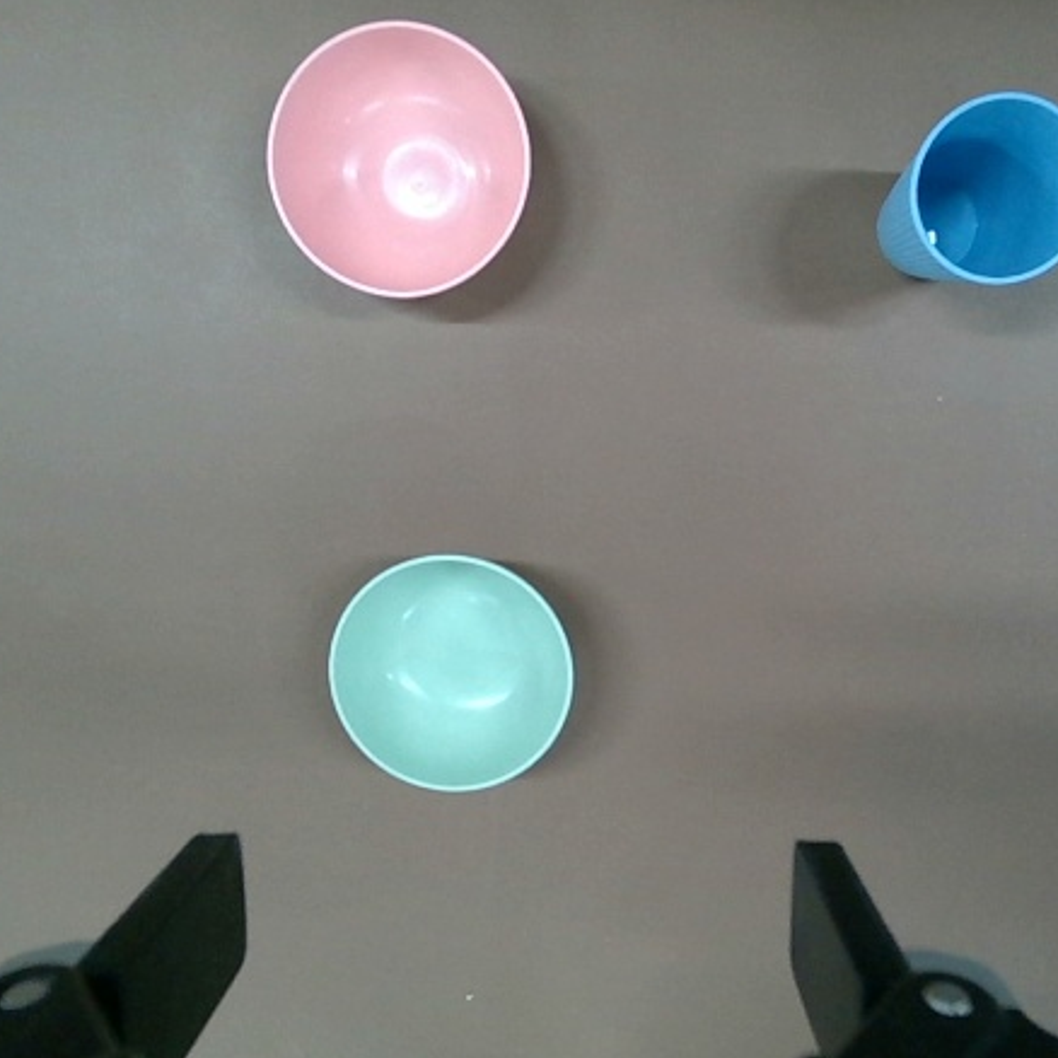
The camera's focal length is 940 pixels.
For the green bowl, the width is 137 mm.
